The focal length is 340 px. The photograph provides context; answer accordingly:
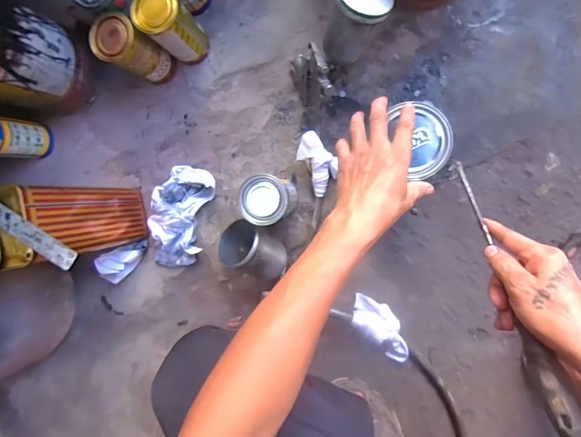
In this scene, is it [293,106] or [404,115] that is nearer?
[404,115]

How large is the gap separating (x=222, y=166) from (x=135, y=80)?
0.244 metres

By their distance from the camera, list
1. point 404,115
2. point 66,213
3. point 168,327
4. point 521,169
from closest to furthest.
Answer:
1. point 404,115
2. point 66,213
3. point 521,169
4. point 168,327

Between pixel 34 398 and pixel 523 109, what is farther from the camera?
pixel 34 398

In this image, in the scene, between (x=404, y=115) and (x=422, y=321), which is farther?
(x=422, y=321)

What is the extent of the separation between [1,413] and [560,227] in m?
1.152

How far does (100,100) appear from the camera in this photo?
685mm

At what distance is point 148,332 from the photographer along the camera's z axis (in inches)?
27.02

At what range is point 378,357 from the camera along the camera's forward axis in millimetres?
622

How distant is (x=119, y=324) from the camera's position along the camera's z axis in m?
0.686

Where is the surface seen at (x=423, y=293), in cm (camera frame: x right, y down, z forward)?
(24.0, 13.3, 60.7)

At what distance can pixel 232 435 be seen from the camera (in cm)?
28.1

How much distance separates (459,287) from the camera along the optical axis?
1.947 ft

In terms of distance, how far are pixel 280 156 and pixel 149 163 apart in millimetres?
270

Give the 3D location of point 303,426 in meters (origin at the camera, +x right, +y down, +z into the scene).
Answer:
(0.016, 0.242, 0.408)

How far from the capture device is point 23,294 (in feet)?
1.885

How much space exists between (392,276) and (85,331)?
61.8 centimetres

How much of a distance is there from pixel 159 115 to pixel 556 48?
71.3 centimetres

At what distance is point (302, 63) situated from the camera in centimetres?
54.9

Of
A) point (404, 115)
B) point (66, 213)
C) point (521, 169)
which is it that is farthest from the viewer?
point (521, 169)

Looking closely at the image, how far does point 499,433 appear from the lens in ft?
2.044

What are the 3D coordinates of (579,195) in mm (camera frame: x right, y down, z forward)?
(484, -39, 550)

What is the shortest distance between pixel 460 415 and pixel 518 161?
46.4cm
